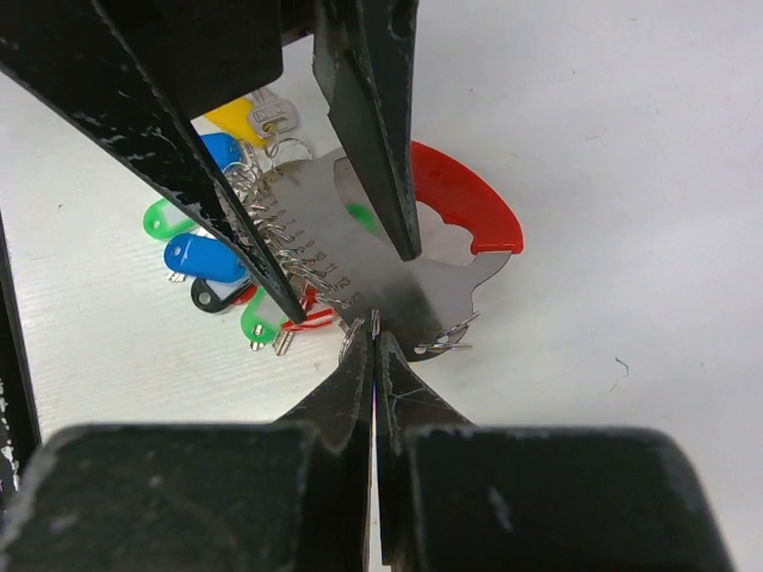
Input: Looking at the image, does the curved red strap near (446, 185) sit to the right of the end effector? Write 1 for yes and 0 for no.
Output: 1
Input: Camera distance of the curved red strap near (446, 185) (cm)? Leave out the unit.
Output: 19.2
